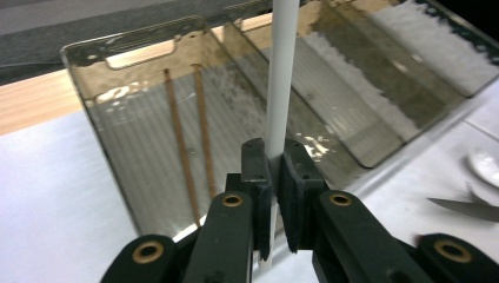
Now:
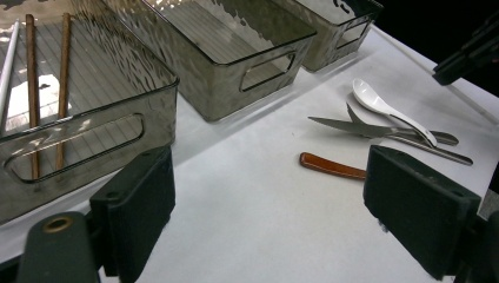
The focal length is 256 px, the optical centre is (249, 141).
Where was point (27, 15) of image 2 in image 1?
[166, 70]
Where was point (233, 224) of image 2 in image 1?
out of view
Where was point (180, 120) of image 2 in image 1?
hidden
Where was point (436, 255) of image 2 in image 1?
on the gripper
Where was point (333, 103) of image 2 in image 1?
[446, 170]
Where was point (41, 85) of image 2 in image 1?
[189, 149]
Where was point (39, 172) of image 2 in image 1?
hidden
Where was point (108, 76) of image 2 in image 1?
[239, 138]
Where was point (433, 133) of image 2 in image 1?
out of view
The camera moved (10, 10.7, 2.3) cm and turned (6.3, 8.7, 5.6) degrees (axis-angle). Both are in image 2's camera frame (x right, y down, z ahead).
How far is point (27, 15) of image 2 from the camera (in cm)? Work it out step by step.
Same point in image 1: (166, 70)
Lens distortion: small
With the camera's turn undone = (166, 70) rotated by (-6.3, -8.7, -5.6) degrees = (117, 107)
Parallax in y = 107 - 15 = 92 px
Pixels from centre = 107 - 141 = -34 px
Depth = (focal length * move down - pixels from centre * move ahead) / parallax = (256 * 10.7 - (-34) * 2.3) / 92 = (2739.2 - (-78.2)) / 92 = 2817.4 / 92 = 30.6 cm
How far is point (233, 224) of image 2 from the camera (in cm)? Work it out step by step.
Same point in image 1: out of view, so can't triangulate
Estimated depth ~ 21.6 cm
